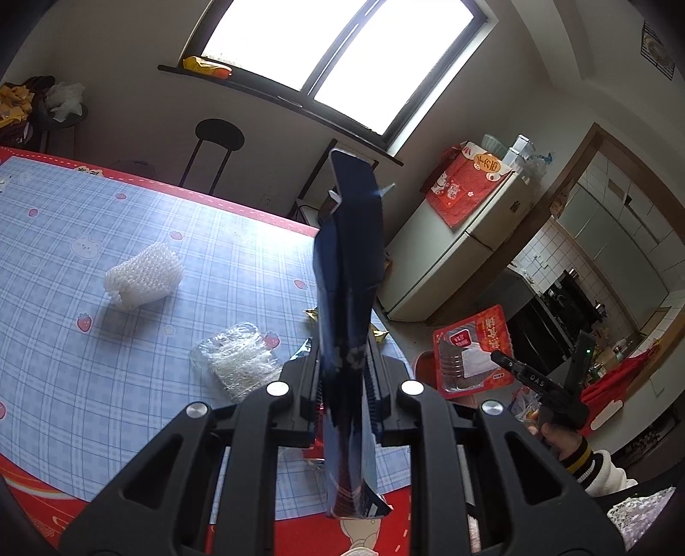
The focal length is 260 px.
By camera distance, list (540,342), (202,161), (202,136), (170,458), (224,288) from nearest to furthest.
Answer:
(170,458)
(224,288)
(202,136)
(202,161)
(540,342)

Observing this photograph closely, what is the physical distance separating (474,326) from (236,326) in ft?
1.18

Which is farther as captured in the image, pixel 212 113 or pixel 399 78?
pixel 399 78

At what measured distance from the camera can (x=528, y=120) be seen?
1587mm

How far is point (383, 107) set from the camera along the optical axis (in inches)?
58.21

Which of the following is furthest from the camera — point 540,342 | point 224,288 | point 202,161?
point 540,342

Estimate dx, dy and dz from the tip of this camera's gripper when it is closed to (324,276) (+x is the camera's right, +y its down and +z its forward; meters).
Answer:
(-0.005, -0.034, -0.057)

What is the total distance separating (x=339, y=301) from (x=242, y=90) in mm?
1343

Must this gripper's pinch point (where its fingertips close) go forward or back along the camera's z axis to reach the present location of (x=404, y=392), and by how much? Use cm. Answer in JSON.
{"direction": "back", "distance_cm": 5.7}

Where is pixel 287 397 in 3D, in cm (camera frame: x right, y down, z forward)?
(-1.7, 3.8, 7.3)

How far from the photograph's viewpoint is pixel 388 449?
0.34m

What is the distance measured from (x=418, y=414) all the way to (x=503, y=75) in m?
2.23

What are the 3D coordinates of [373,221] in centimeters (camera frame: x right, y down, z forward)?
(0.8, -1.4, 7.0)

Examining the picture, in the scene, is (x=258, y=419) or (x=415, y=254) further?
(x=415, y=254)

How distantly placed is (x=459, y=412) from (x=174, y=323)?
1.222 ft

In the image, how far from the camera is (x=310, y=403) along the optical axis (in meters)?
0.07

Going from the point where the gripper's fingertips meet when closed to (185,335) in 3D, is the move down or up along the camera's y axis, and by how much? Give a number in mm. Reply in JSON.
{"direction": "down", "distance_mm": 51}

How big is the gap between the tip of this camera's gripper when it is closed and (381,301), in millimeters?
1894

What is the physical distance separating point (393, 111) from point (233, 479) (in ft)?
6.30

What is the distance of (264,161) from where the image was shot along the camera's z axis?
132.7 centimetres

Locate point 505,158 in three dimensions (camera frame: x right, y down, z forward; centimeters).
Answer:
(103.8, -74.3, 132.3)

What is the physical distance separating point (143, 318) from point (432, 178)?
1875 mm

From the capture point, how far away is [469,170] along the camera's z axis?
1.50 meters

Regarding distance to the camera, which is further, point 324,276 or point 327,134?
point 327,134

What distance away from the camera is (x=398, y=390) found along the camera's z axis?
0.08m

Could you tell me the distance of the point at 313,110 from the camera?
1.31m

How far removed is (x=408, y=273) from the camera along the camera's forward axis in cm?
182.7
